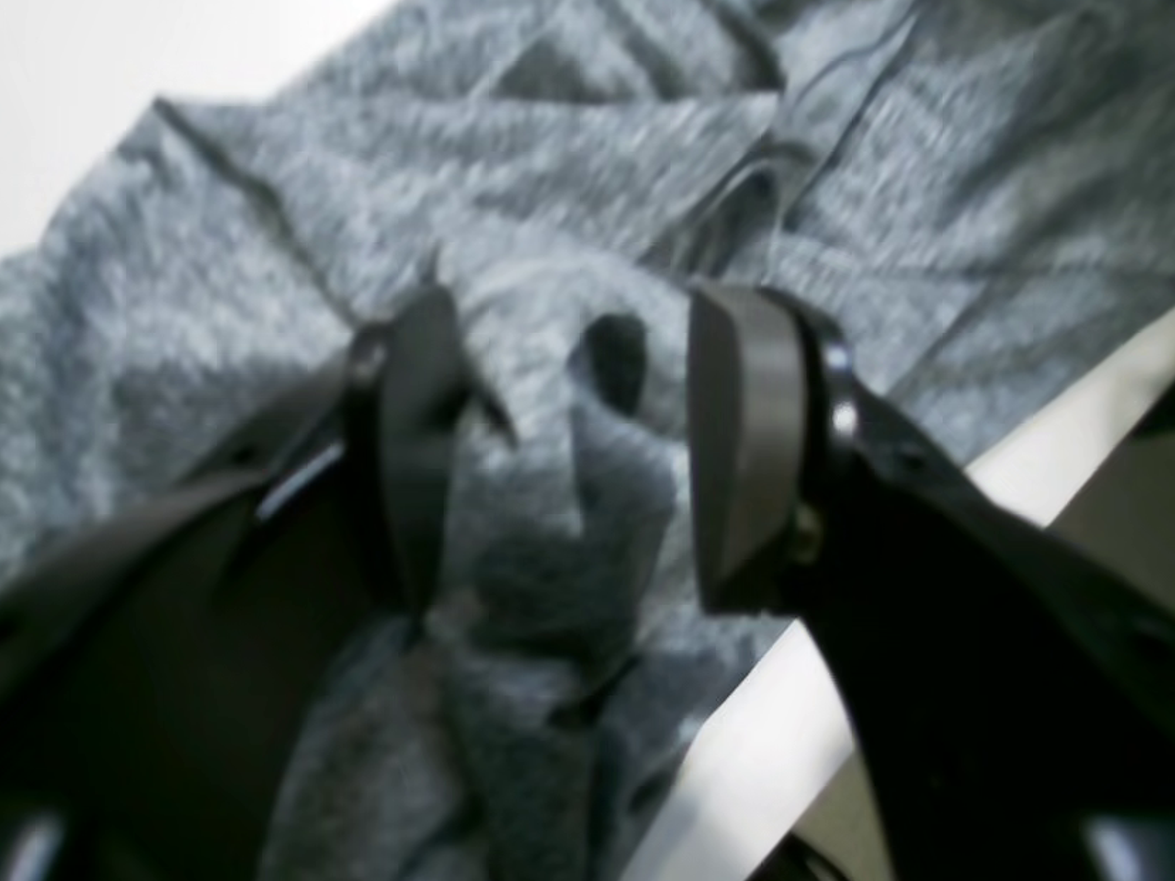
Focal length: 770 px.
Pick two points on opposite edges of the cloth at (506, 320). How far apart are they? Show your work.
Actual size ≈ 17.4 cm
Opposite edges: (343, 50), (729, 689)
Size in the image = √((729 − 343)² + (689 − 50)²) = 747 px
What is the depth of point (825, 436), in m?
0.085
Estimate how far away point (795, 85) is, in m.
0.201
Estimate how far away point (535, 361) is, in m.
0.159
